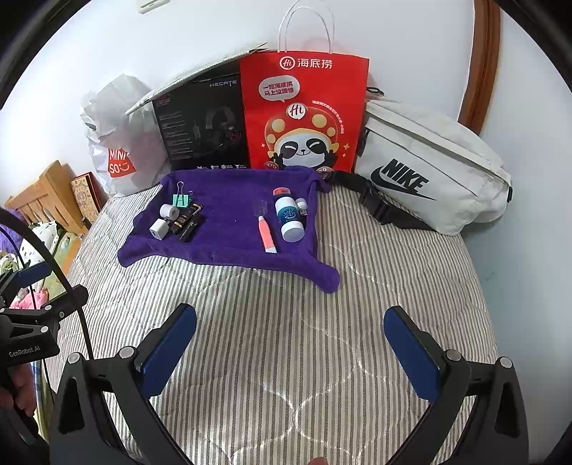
Operator: What is the distance between the camera and point x=212, y=273? In centimeters, please.
Robot: ~33.0 cm.
Operator: Estimate the camera's range to point x=309, y=139. In centimeters, please.
Robot: ~40.5 cm.
Operator: distance camera point x=343, y=130
In centimeters, please.
Robot: ~38.5 cm.
Operator: What's the camera depth reading for point x=157, y=170? In centimeters, please.
Robot: ~46.6 cm.
Operator: Point x=309, y=139 to point x=146, y=301, how far? In centimeters, please.
Robot: ~42.4 cm.
